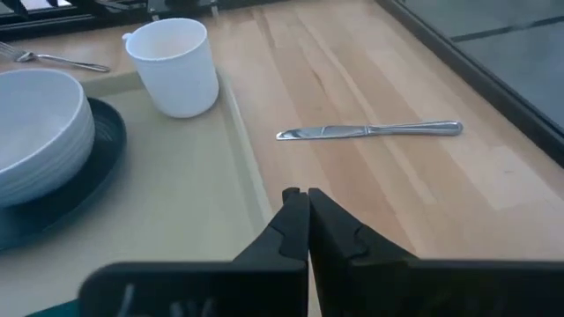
> Which direction and how far sideways to align the fingertips with the handle at (437, 128)? Roughly is fine. Spell it out.
one hundred seventy-five millimetres right
> quick one: wrist camera frame, up or down for the fingers to point at the cup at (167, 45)
up
> how far forward must the claw go to be level with the cup
Roughly is fine. Spell it out.
two hundred sixty-seven millimetres
> In which direction and by how much should the end effector translate sideways to align with the cup? Roughly is fine. Spell it out.
one hundred forty-five millimetres left
> Going 540 millimetres along the direction the fingers point: short of the handle at (437, 128) still? Reply YES or NO.
NO
